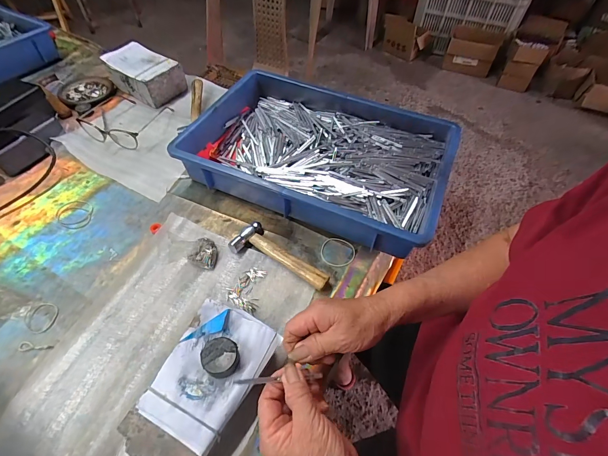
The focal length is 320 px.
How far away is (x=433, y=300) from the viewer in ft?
1.081

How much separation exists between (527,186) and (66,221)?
1427 millimetres

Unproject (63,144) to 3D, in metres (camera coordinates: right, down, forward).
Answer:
(-0.440, -0.153, 0.582)

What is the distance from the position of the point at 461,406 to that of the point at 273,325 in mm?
241

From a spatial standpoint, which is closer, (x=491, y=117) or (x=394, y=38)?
(x=491, y=117)

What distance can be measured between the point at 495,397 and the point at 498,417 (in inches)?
0.49

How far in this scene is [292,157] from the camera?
57.0cm

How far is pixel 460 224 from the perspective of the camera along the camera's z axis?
114.0 cm

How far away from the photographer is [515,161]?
1.278m

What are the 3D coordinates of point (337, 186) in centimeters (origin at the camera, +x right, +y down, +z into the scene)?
(5.5, -6.7, 51.6)

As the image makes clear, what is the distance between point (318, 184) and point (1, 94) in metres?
0.598

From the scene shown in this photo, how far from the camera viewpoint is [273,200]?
522 millimetres

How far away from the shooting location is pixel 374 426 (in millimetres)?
799

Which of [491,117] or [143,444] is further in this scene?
[491,117]

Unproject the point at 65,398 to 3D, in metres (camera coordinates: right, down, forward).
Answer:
(-0.261, 0.186, 0.348)

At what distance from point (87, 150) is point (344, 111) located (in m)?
0.490

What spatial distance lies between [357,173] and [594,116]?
1450 mm

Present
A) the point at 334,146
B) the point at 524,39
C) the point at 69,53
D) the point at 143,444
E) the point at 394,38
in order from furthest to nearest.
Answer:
the point at 394,38
the point at 524,39
the point at 69,53
the point at 334,146
the point at 143,444

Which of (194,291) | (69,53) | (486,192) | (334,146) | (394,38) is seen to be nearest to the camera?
(194,291)

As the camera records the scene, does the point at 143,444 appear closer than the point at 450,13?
Yes

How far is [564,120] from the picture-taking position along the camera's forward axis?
53.46 inches

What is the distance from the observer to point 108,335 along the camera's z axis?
39.3 centimetres

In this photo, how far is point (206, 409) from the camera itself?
32.7 centimetres
